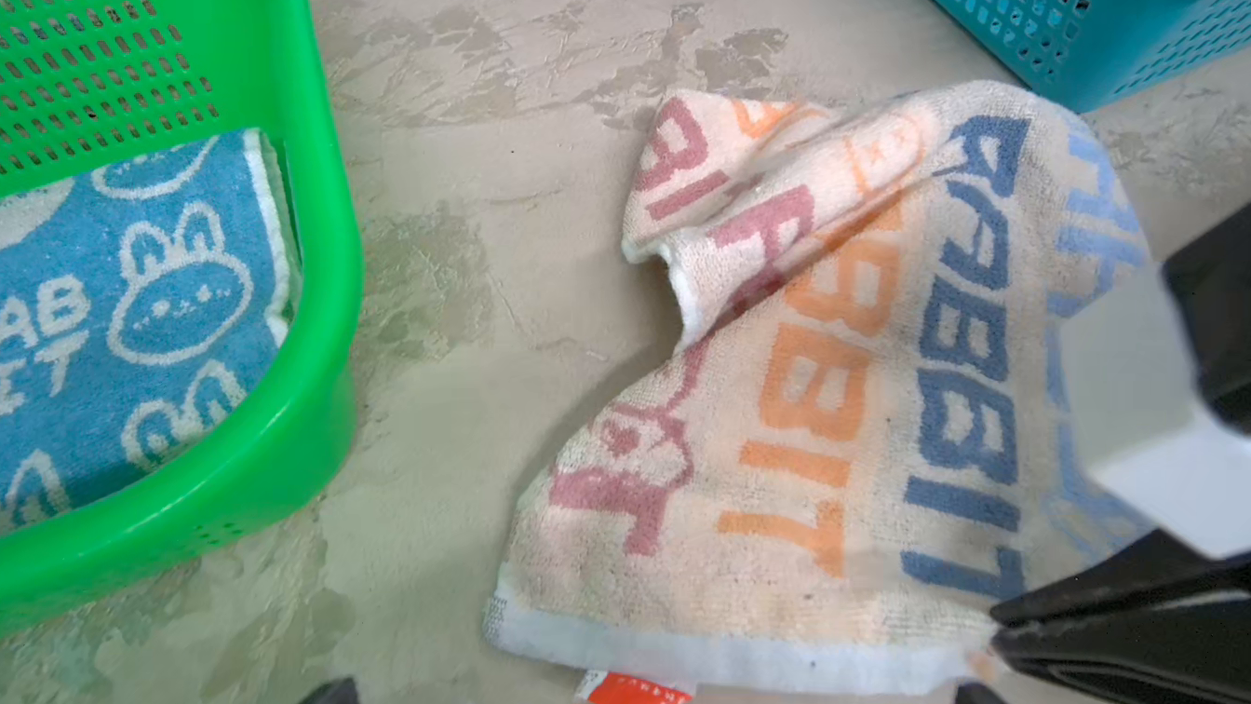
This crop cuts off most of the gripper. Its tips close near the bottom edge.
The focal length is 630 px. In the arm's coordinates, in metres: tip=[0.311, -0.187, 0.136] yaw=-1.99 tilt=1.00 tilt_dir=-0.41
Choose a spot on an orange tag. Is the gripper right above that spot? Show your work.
Orange tag: pixel (637, 699)
Spot straight below the gripper: (656, 672)
Offset right in the picture: about -0.007 m
Offset up in the picture: about -0.006 m
Picture right, in the arm's axes = (cos(yaw), sin(yaw)) = (cos(-1.99), sin(-1.99)) = (-0.407, -0.913)
Picture up, in the arm's axes = (-sin(yaw), cos(yaw)) = (0.913, -0.407)
Move = offset right * picture right + offset up * picture up = -0.007 * (-0.407, -0.913) + (-0.006) * (0.913, -0.407) = (-0.003, 0.009) m
Goal = tip + move = (0.311, -0.187) + (-0.003, 0.009) = (0.308, -0.178) m
Distance to move = sqrt((-0.003)^2 + 0.009^2) = 0.009 m
Lined up (within 0.02 m)? 0.009 < 0.02, so yes
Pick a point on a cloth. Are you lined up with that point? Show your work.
Cloth: pixel (786, 521)
Spot straight below the gripper: (656, 672)
Offset right in the picture: about 0.043 m
Offset up in the picture: about 0.040 m
Picture right, in the arm's axes = (cos(yaw), sin(yaw)) = (cos(-1.99), sin(-1.99)) = (-0.407, -0.913)
Picture up, in the arm's axes = (-sin(yaw), cos(yaw)) = (0.913, -0.407)
Move = offset right * picture right + offset up * picture up = 0.043 * (-0.407, -0.913) + 0.040 * (0.913, -0.407) = (0.019, -0.056) m
Goal = tip + move = (0.311, -0.187) + (0.019, -0.056) = (0.330, -0.243) m
Distance to move = sqrt(0.019^2 + (-0.056)^2) = 0.059 m
Lined up (within 0.02 m)? 0.059 >= 0.02, so no
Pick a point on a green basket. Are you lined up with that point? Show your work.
Green basket: pixel (4, 60)
Spot straight below the gripper: (656, 672)
Offset right in the picture: about -0.278 m
Offset up in the picture: about 0.218 m
Picture right, in the arm's axes = (cos(yaw), sin(yaw)) = (cos(-1.99), sin(-1.99)) = (-0.407, -0.913)
Picture up, in the arm's axes = (-sin(yaw), cos(yaw)) = (0.913, -0.407)
Move = offset right * picture right + offset up * picture up = -0.278 * (-0.407, -0.913) + 0.218 * (0.913, -0.407) = (0.312, 0.165) m
Goal = tip + move = (0.311, -0.187) + (0.312, 0.165) = (0.623, -0.022) m
Distance to move = sqrt(0.312^2 + 0.165^2) = 0.353 m
Lined up (within 0.02 m)? 0.353 >= 0.02, so no
